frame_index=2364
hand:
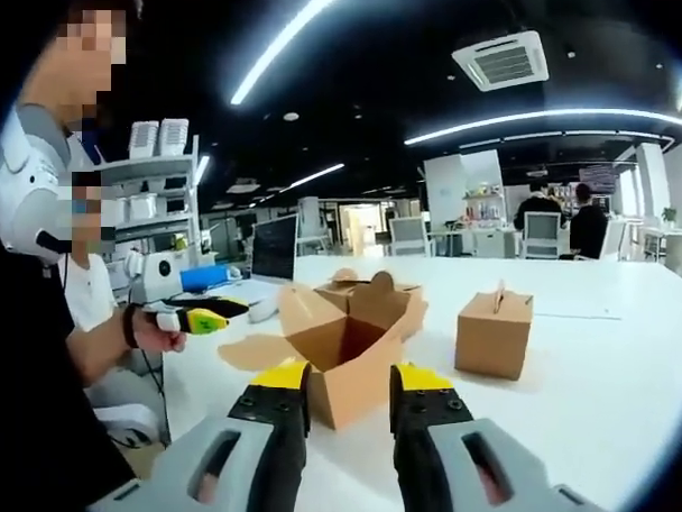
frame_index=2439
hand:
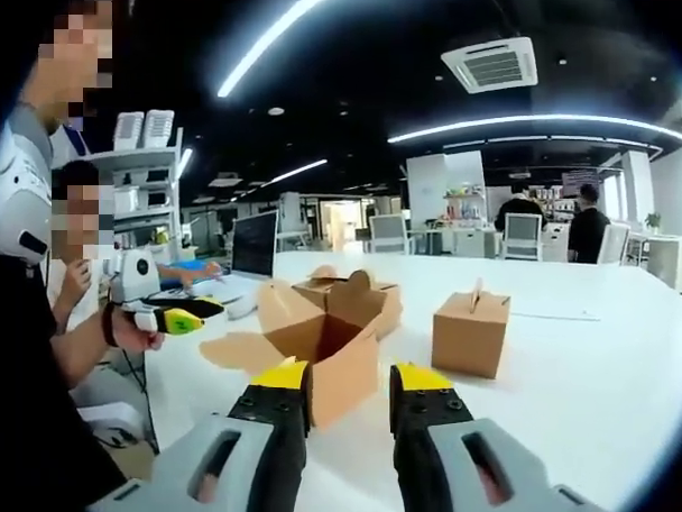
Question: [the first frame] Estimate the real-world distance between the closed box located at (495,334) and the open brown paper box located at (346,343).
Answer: 20cm

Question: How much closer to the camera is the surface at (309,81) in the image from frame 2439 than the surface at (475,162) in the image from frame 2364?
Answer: 126cm

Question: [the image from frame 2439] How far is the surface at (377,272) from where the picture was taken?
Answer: 91cm

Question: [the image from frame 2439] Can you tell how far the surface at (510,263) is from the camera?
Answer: 80cm

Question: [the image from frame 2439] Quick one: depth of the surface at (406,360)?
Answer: 32cm

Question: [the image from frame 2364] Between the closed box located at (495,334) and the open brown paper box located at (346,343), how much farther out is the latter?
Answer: 9cm

